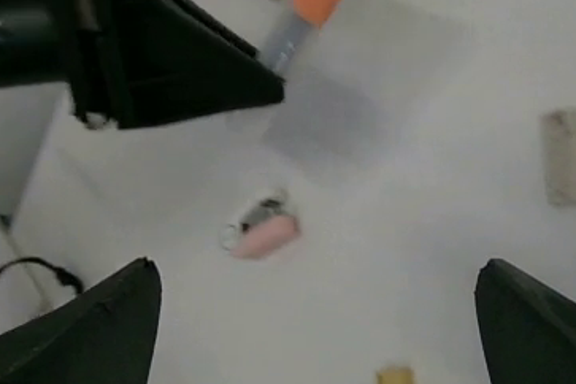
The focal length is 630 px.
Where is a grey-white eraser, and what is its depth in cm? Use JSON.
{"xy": [567, 173], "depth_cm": 34.6}
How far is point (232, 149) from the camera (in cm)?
56.2
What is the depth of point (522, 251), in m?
0.364
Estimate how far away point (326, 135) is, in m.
0.488
